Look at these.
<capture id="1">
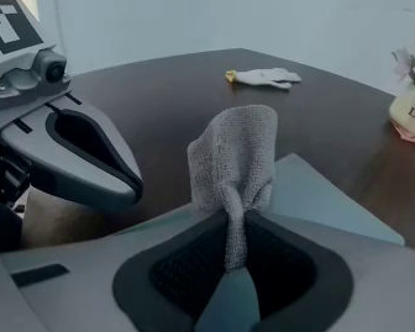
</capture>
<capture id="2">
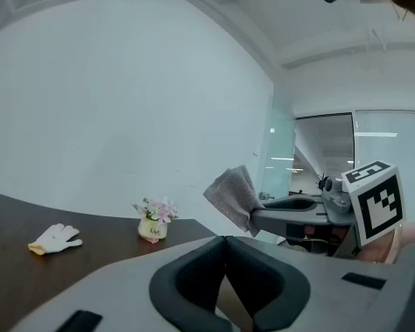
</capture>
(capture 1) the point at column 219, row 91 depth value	415 mm.
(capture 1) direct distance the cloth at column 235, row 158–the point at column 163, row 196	112 mm.
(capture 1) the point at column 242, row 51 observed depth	795 mm.
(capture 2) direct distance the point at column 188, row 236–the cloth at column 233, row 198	571 mm.
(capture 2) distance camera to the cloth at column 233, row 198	170 mm.
